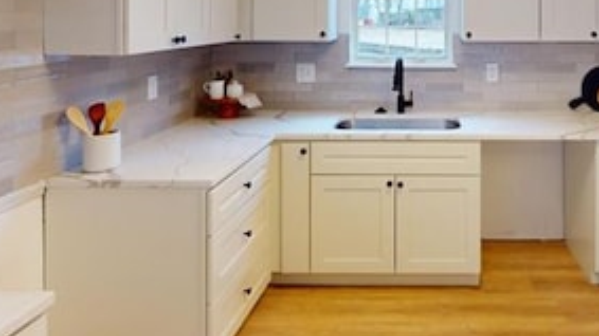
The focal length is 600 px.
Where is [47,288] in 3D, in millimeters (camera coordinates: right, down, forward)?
(-853, 404, 2444)

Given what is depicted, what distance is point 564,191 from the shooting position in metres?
3.61

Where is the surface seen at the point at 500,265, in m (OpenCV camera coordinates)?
(1.15, 0.56, 3.39)

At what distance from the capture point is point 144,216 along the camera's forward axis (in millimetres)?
2358

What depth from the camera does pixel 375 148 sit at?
10.0 feet

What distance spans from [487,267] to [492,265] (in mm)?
36

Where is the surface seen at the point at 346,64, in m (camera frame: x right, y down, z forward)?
(0.30, -0.66, 3.81)

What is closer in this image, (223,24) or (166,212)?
(166,212)

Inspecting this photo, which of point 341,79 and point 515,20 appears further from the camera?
point 341,79

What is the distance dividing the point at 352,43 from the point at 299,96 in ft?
1.57

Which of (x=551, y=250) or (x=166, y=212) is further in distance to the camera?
(x=551, y=250)

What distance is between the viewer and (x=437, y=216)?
3.06 m

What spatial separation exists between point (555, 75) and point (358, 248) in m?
1.64

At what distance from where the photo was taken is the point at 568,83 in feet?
11.5

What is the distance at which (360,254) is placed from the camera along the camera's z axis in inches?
125

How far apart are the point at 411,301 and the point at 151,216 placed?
137 cm

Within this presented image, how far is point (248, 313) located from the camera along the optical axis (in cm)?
298

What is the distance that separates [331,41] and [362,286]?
56.5 inches

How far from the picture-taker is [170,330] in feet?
7.95

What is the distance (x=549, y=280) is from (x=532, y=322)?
503mm

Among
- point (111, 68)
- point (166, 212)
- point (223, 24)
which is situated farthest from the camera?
point (223, 24)

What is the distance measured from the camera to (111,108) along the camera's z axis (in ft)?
8.26

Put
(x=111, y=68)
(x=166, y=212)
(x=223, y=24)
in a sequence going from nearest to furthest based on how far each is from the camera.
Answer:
1. (x=166, y=212)
2. (x=111, y=68)
3. (x=223, y=24)
